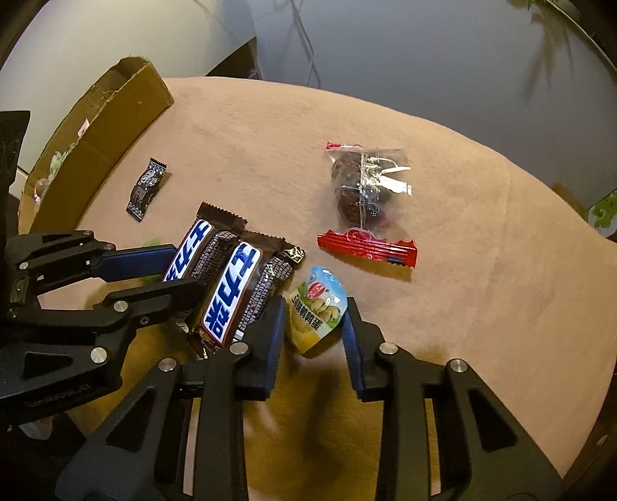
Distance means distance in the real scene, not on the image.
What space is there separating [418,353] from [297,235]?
0.319 ft

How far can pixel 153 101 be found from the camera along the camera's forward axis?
17.7cm

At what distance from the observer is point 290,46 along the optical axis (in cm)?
47.7

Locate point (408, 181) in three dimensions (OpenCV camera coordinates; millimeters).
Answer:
(65, -41, 143)

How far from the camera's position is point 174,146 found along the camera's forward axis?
0.571 feet

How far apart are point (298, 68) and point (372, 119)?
1.858 ft

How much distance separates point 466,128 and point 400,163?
55.2cm

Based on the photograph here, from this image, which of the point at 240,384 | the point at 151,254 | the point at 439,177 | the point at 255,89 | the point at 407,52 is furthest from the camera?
the point at 407,52

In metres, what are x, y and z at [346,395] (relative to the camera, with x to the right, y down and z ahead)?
(0.020, 0.083, 0.109)

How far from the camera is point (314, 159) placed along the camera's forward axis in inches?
6.04

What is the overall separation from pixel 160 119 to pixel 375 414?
1.030 feet

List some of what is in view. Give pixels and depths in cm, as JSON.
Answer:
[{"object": "small yellow egg-snack pouch", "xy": [318, 308], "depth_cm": 10.9}]

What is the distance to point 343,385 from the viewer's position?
0.366 feet

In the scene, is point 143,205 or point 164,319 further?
point 143,205

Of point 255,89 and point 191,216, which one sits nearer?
point 191,216

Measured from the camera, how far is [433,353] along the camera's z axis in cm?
11.0

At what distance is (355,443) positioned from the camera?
9.9 centimetres

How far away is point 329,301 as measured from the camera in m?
0.109
